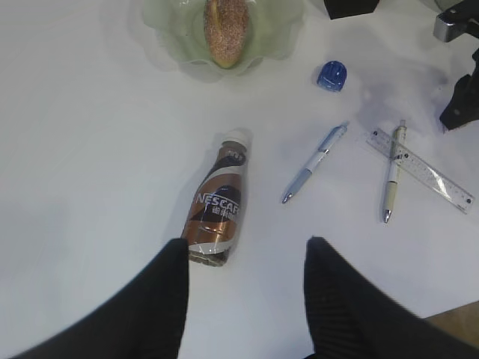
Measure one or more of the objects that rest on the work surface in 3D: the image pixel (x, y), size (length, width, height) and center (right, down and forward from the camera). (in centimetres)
- blue bottle cap: [332, 77]; [3.7, 3.6, 1.8]; [13.1, -14.5, 51.8] cm

